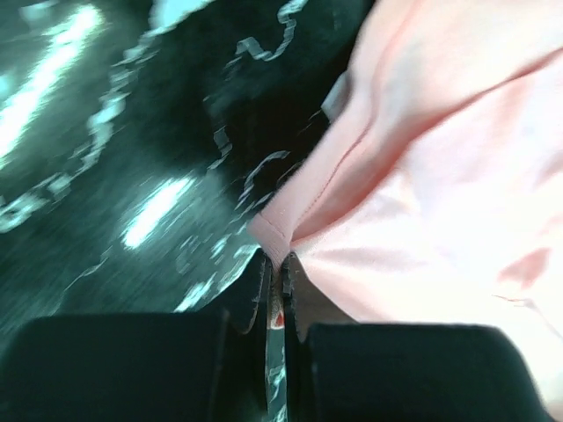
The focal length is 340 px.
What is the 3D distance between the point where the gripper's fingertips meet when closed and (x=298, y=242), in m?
0.027

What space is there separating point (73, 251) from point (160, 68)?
10.7cm

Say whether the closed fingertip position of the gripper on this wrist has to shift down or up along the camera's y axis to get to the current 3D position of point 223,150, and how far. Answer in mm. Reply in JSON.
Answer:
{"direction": "up", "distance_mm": 53}

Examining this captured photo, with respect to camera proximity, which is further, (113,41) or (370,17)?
(370,17)

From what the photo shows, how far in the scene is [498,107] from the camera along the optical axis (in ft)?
0.623

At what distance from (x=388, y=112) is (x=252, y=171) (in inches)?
3.09

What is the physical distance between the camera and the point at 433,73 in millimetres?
174

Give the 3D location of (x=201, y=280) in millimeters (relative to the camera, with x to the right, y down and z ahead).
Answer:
(-51, 42, 217)

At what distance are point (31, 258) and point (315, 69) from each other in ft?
0.582

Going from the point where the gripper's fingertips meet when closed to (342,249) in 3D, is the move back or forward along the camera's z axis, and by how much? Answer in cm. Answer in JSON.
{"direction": "forward", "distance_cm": 3.4}

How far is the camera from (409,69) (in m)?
0.172

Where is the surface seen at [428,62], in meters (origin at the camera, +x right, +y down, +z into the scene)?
(0.074, -0.077, 0.173)

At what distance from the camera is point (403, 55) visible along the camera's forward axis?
0.171 meters

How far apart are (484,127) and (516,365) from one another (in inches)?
7.69

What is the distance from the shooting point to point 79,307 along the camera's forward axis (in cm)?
19.9

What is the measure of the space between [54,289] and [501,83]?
27.4 cm

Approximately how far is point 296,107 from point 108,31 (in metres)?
0.093

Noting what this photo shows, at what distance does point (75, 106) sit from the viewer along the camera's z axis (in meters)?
0.151

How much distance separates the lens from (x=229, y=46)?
0.523 ft

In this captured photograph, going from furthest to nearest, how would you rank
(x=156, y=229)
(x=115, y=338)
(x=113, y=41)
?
1. (x=156, y=229)
2. (x=113, y=41)
3. (x=115, y=338)

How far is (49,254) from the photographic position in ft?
0.586

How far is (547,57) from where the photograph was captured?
195 millimetres

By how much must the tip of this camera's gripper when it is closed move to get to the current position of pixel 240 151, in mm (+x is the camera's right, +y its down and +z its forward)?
(-21, -53, 36)

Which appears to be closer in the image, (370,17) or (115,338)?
(115,338)

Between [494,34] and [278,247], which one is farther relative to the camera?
[494,34]

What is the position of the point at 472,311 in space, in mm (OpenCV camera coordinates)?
(154, 79, 275)

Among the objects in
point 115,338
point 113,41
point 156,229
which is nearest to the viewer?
point 115,338
